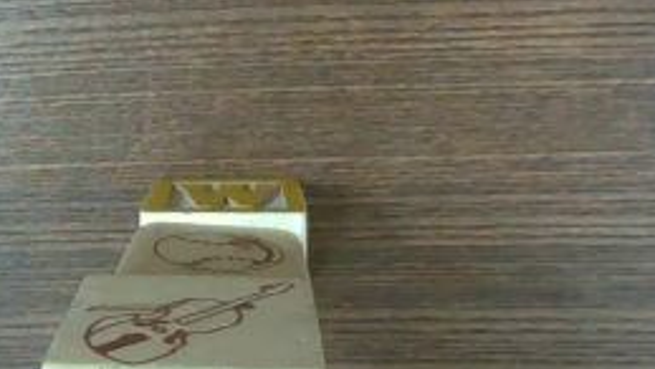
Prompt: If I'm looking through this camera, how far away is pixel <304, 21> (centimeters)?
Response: 16.9 cm

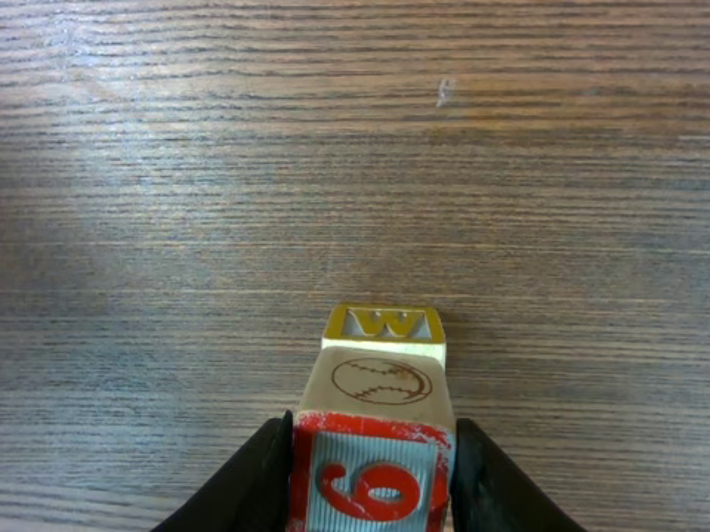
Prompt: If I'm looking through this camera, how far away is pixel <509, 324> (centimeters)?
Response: 14.1 cm

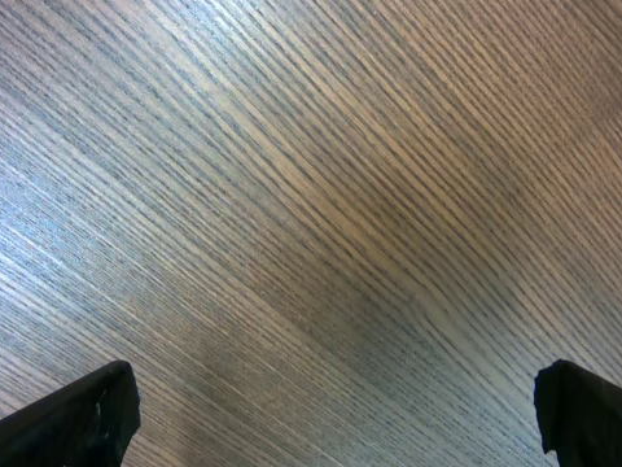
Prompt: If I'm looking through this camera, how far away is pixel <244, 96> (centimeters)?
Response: 12.7 cm

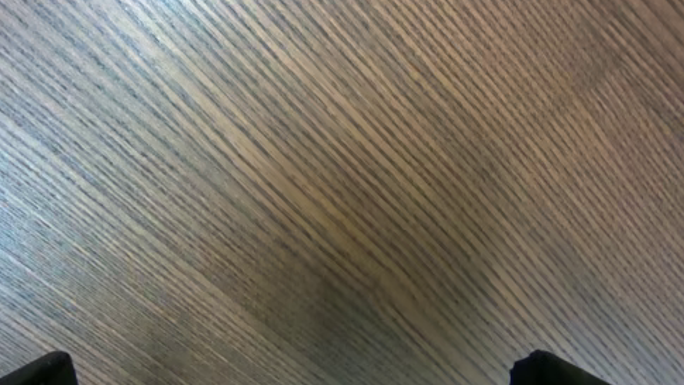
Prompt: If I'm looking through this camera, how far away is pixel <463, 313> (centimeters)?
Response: 14.5 cm

